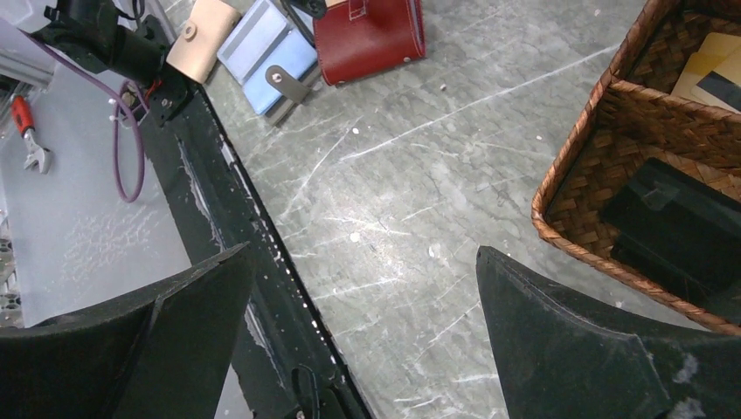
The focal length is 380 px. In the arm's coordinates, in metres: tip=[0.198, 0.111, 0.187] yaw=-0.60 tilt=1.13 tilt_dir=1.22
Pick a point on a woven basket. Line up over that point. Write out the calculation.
Woven basket: at (639, 124)
Spot straight below the gripper: (473, 271)
Error right in the image ≈ 0.120 m
Error up in the image ≈ 0.092 m
Image right, in the arm's axes = (cos(yaw), sin(yaw)) = (cos(-0.60), sin(-0.60)) = (0.825, -0.565)
Image up, in the arm's axes = (-sin(yaw), cos(yaw)) = (0.565, 0.825)
Move = error right × image right + error up × image up = 0.120 × (0.825, -0.565) + 0.092 × (0.565, 0.825) = (0.151, 0.008) m
Target = tip + move = (0.198, 0.111) + (0.151, 0.008) = (0.349, 0.119) m
Distance to move = √(0.151² + 0.008²) = 0.151 m
Lined up before the move (within 0.02 m)? 0.151 ≥ 0.02, so no
